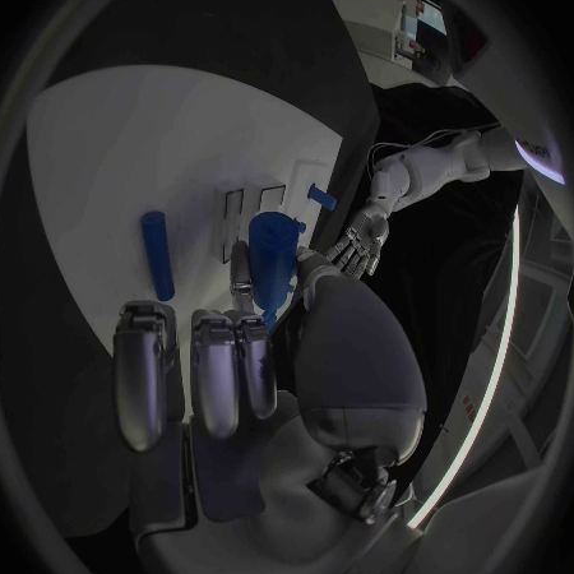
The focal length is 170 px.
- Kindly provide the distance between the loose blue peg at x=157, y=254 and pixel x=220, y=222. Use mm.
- The real-world distance between the loose blue peg at x=157, y=254 and pixel x=220, y=222 is approximately 60 mm.
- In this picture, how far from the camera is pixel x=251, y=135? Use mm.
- The distance from the camera to pixel x=251, y=135 is 116 mm.
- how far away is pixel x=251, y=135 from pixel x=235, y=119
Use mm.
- Between pixel x=235, y=119 and pixel x=251, y=135, the distance is 21 mm.
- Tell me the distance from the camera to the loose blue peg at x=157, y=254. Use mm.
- The scene depth at the loose blue peg at x=157, y=254 is 84 mm.
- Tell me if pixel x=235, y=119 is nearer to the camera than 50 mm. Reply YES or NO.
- NO
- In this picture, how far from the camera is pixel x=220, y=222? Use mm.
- Pixel x=220, y=222 has a depth from the camera of 132 mm.
